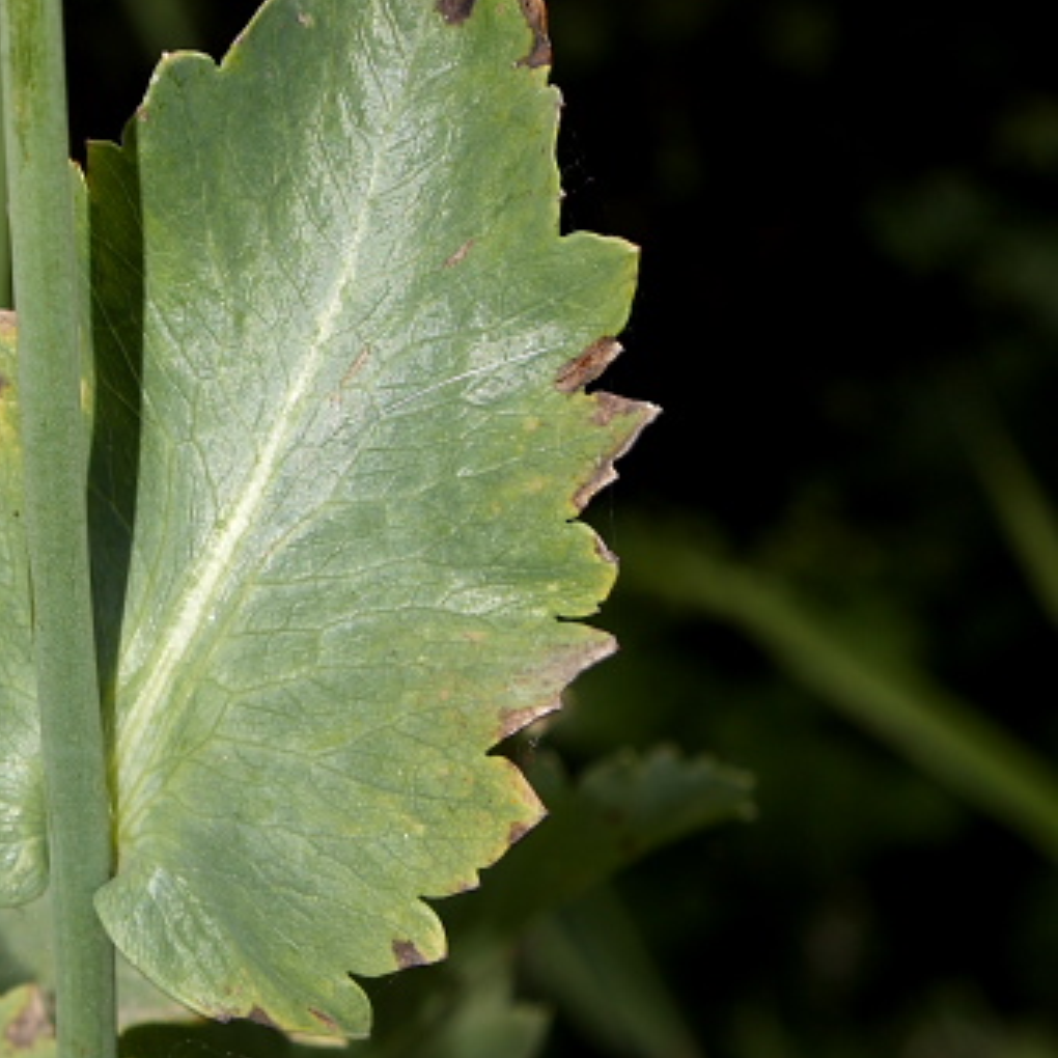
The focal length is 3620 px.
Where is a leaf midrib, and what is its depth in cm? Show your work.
Location: (247, 508)
Edges: (122, 838), (402, 79)
Apparent span = sqrt((402 - 122)^2 + (838 - 79)^2) = 809 px
Actual span: about 6.6 cm
Depth = focal length * actual span / apparent span = 3620 * 6.6 / 809 = 29.5 cm
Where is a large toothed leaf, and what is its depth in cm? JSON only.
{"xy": [281, 499], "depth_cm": 29.4}
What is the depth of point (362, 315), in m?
0.290
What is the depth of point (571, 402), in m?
0.286
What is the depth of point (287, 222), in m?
0.291
